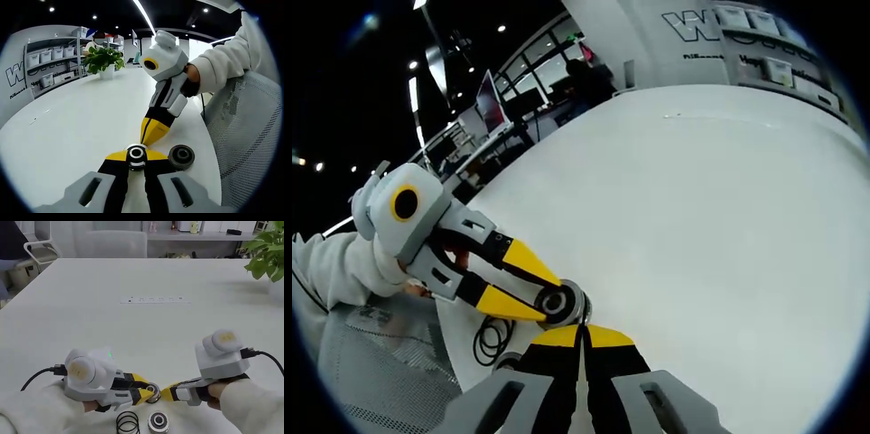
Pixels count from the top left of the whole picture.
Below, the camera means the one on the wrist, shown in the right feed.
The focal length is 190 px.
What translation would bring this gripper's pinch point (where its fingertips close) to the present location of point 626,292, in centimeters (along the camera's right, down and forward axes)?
(2.8, -1.6, 1.0)

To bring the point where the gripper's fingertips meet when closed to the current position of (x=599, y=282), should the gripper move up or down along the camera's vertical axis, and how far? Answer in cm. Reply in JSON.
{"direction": "up", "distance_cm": 2.0}

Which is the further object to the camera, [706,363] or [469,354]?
[469,354]

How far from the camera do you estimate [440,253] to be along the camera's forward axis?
138 mm

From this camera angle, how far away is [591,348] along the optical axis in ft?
0.252

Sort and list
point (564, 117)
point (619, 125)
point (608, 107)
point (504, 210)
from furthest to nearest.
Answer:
1. point (564, 117)
2. point (608, 107)
3. point (619, 125)
4. point (504, 210)

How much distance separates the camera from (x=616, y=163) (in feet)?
0.907

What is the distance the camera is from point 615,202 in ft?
0.697

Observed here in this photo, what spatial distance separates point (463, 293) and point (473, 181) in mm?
4059

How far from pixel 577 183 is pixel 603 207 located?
84mm

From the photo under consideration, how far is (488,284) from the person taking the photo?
0.393ft

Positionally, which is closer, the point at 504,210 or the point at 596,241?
the point at 596,241

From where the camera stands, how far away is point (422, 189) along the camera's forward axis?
4.47 inches

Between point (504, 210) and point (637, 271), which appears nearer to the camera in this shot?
point (637, 271)

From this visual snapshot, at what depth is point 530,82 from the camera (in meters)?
3.172

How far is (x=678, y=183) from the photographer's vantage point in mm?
191

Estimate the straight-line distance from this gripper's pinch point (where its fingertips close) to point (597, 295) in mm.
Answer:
23

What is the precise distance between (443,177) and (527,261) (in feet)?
13.833

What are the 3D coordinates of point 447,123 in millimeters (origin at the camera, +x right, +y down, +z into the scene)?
(-3896, -3093, 3810)

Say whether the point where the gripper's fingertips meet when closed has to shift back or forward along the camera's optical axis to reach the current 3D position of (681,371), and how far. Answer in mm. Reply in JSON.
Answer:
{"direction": "back", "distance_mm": 46}

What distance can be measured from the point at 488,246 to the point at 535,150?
516 mm

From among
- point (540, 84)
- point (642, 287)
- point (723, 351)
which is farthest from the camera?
point (540, 84)

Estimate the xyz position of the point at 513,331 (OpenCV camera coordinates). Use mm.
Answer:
(-63, 92, 147)

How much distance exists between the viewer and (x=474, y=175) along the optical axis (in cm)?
339.1

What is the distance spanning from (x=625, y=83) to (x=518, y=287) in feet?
7.935

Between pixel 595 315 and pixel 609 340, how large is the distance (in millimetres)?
51

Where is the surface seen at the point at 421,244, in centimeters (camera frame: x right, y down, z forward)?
(-14.2, 1.2, 12.2)
